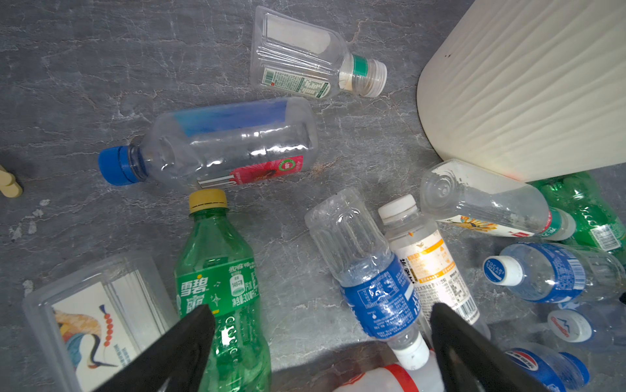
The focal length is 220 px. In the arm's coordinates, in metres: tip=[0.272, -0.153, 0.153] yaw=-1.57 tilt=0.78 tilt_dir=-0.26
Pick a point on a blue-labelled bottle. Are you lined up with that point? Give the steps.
Blue-labelled bottle: pixel (366, 267)
Going straight down, the gripper lands at: (279, 287)
Gap right in the image ≈ 0.068 m
Gap up in the image ≈ 0.019 m
Image right, in the arm's axes = (cos(yaw), sin(yaw)) = (cos(-1.57), sin(-1.57)) = (0.001, -1.000)
Image up, in the arm's axes = (-sin(yaw), cos(yaw)) = (1.000, 0.001)
Move = gap right × image right + gap up × image up = 0.068 × (0.001, -1.000) + 0.019 × (1.000, 0.001) = (0.019, -0.068) m
New position = tip + move = (0.272, -0.153) + (0.019, -0.068) = (0.291, -0.221) m
Length of the move = √(0.019² + (-0.068)²) = 0.071 m
Lined up (within 0.02 m)? 0.071 ≥ 0.02, so no
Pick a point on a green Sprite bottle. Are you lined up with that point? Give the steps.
Green Sprite bottle: pixel (214, 274)
Going straight down, the gripper lands at: (279, 287)
Gap right in the image ≈ -0.055 m
Gap up in the image ≈ 0.015 m
Image right, in the arm's axes = (cos(yaw), sin(yaw)) = (cos(-1.57), sin(-1.57)) = (0.001, -1.000)
Image up, in the arm's axes = (-sin(yaw), cos(yaw)) = (1.000, 0.001)
Move = gap right × image right + gap up × image up = -0.055 × (0.001, -1.000) + 0.015 × (1.000, 0.001) = (0.015, 0.055) m
New position = tip + move = (0.272, -0.153) + (0.015, 0.055) = (0.287, -0.098) m
Length of the move = √(0.015² + 0.055²) = 0.057 m
Lined up (within 0.02 m)? 0.057 ≥ 0.02, so no
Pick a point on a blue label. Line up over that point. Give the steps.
Blue label: pixel (383, 301)
Going straight down, the gripper lands at: (279, 287)
Gap right in the image ≈ 0.081 m
Gap up in the image ≈ -0.007 m
Image right, in the arm's axes = (cos(yaw), sin(yaw)) = (cos(-1.57), sin(-1.57)) = (0.001, -1.000)
Image up, in the arm's axes = (-sin(yaw), cos(yaw)) = (1.000, 0.001)
Move = gap right × image right + gap up × image up = 0.081 × (0.001, -1.000) + (-0.007) × (1.000, 0.001) = (-0.007, -0.081) m
New position = tip + move = (0.272, -0.153) + (-0.007, -0.081) = (0.265, -0.234) m
Length of the move = √((-0.007)² + (-0.081)²) = 0.081 m
Lined up before moving (within 0.02 m)? 0.081 ≥ 0.02, so no
